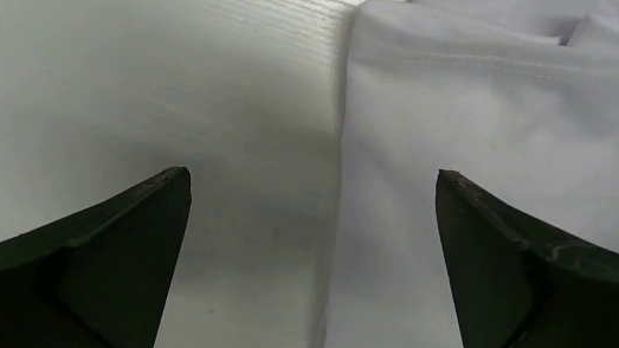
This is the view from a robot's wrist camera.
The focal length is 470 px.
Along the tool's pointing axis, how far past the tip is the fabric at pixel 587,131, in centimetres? 6.6
